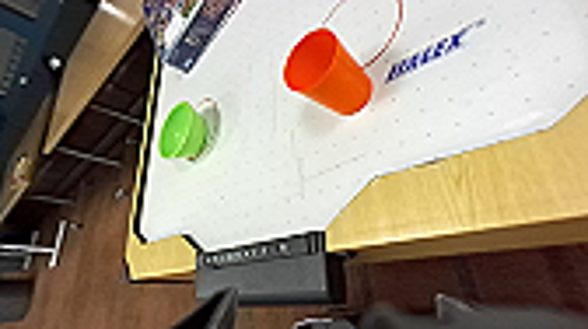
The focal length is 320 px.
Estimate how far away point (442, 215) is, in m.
0.253
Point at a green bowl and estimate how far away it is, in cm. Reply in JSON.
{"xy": [187, 138], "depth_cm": 53.3}
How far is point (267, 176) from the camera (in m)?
0.441
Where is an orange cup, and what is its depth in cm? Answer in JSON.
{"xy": [327, 75], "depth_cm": 30.1}
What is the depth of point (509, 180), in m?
0.228
